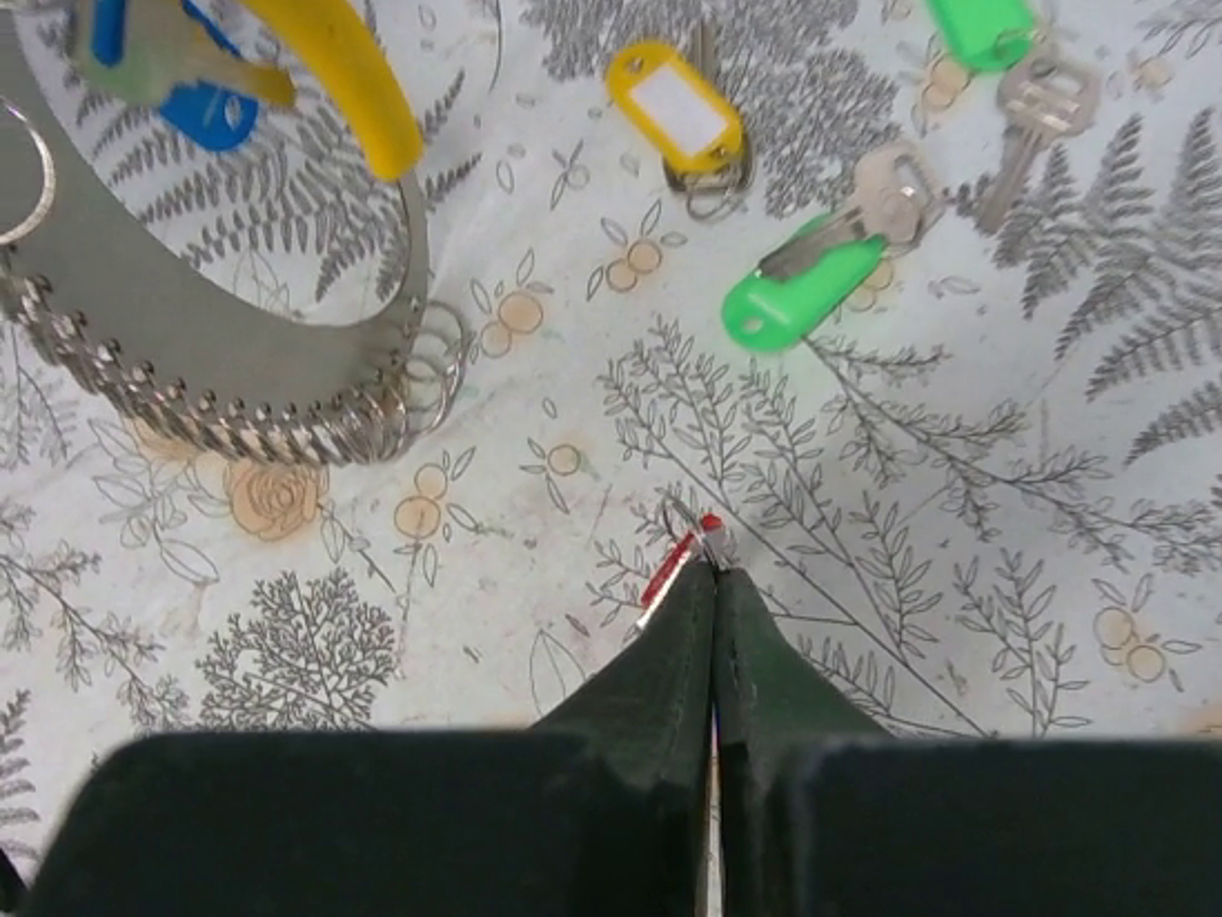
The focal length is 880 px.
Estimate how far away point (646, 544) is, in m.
0.218
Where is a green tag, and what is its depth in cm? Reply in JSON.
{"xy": [982, 14], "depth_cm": 22.7}
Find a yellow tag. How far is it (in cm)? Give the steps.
Location: (664, 99)
Edges: (645, 137), (702, 80)
Size in the image = √((702 − 645)² + (137 − 80)²) = 81 px
Actual size ≈ 2.1 cm
Distance = focal length × actual size ÷ size in the image = 880 × 2.1 ÷ 81 = 22.8 cm
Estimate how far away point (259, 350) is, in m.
0.186
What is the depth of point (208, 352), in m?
0.170
